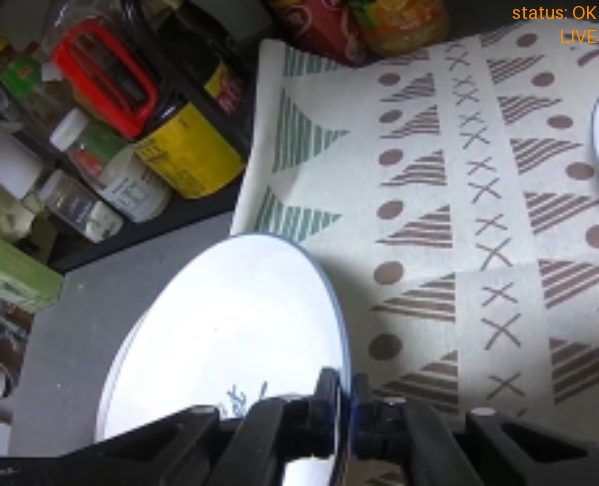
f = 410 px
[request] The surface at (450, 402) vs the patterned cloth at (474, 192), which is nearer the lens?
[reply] The surface at (450, 402) is closer to the camera.
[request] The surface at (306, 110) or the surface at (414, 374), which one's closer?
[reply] The surface at (414, 374), I think.
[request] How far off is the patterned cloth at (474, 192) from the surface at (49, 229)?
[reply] It comes to 508mm.
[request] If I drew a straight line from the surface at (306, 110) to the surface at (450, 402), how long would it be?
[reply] It comes to 240mm.
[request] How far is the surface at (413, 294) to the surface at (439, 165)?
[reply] approx 88mm
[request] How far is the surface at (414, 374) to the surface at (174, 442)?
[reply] Estimated: 142mm.
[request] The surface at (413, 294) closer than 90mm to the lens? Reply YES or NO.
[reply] NO
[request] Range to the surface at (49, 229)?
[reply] I'd say 482mm.
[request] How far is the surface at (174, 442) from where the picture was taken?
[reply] Approximately 72mm.
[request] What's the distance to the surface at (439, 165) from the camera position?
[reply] It's roughly 244mm from the lens.
